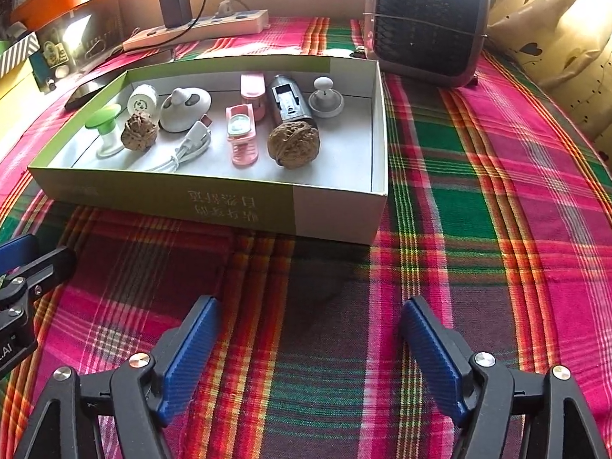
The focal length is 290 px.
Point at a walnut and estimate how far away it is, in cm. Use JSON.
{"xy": [293, 142], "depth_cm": 15.6}
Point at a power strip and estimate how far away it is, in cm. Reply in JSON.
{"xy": [251, 22], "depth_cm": 35.2}
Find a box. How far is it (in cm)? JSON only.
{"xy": [336, 196], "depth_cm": 11.7}
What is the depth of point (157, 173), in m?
0.121
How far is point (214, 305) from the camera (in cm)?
10.8
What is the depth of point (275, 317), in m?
0.121
